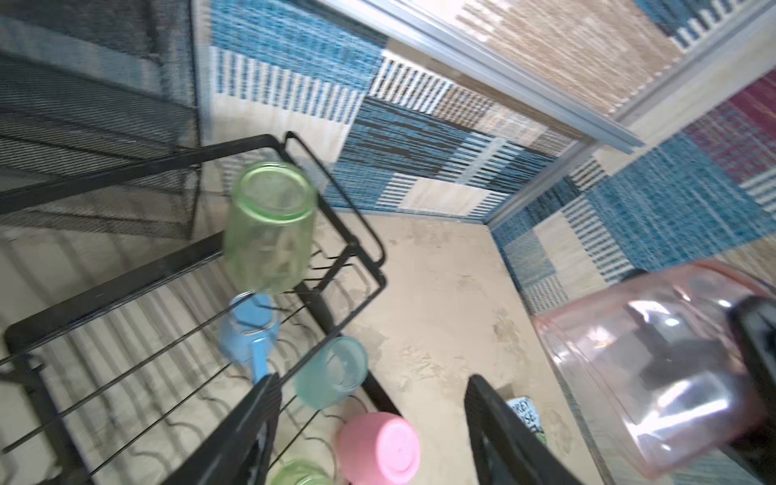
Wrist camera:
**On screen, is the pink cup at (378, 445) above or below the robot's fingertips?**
below

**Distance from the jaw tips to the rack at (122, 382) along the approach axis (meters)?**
0.147

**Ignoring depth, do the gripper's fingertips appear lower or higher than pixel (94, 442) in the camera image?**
higher

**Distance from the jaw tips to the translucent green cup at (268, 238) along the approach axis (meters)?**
0.126

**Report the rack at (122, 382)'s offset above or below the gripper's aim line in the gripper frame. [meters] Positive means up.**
-0.199

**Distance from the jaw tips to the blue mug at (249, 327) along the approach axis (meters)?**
0.163

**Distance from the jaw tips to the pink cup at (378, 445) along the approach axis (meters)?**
0.110

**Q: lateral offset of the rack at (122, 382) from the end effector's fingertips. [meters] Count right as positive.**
-0.294

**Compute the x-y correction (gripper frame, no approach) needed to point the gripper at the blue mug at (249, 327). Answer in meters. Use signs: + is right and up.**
[-0.139, -0.133]

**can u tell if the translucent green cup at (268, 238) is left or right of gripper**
left

